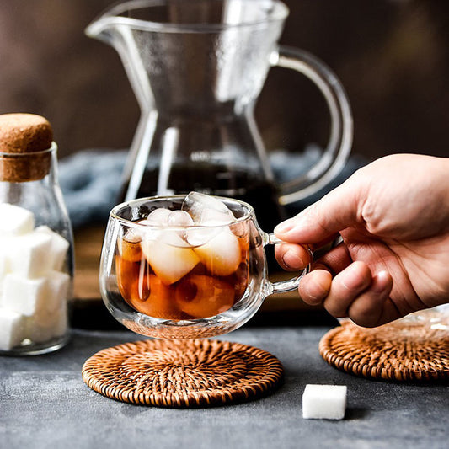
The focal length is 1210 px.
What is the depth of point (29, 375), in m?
0.669
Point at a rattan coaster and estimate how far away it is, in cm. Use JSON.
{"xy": [183, 373], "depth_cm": 65.1}
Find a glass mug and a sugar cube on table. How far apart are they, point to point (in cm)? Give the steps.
Glass mug: pixel (186, 265), depth ≈ 61.1 cm
Sugar cube on table: pixel (324, 402), depth ≈ 60.5 cm
Difference across the image ≈ 9.7 cm
Depth difference = 61.1 - 60.5 = 0.6 cm
Distance = √(difference across the image² + depth difference²) = √(9.7² + 0.6²) = 9.7 cm
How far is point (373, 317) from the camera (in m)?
0.648
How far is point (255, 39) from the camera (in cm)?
76.8
